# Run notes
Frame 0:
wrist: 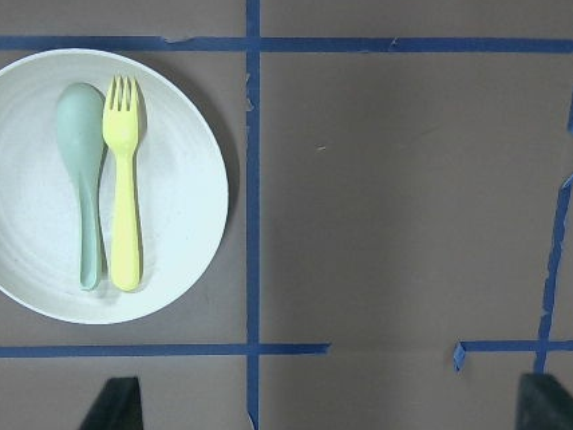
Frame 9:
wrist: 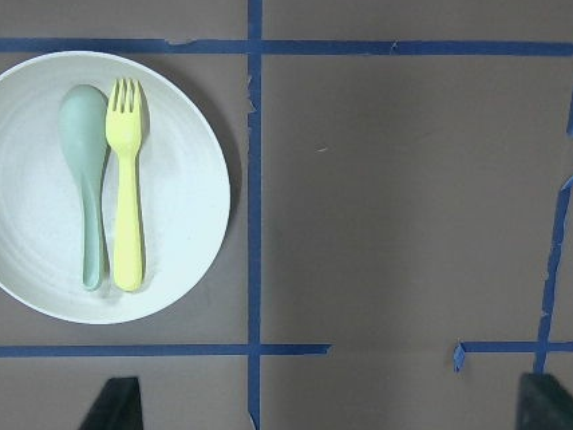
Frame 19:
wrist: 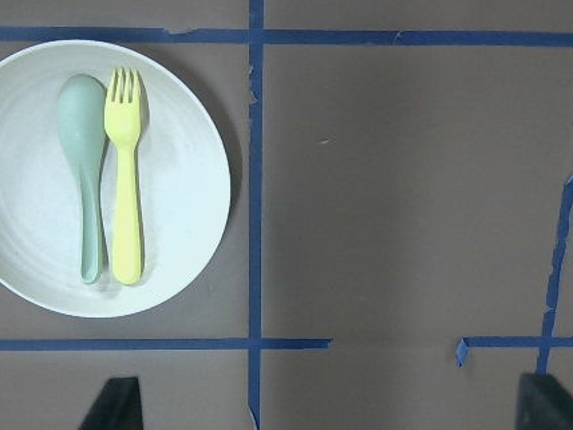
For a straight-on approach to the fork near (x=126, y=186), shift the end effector thirteen centimetres left and one centimetre up.
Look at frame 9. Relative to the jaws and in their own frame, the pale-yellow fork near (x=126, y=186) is thirteen centimetres left, one centimetre up and thirty-one centimetres forward.
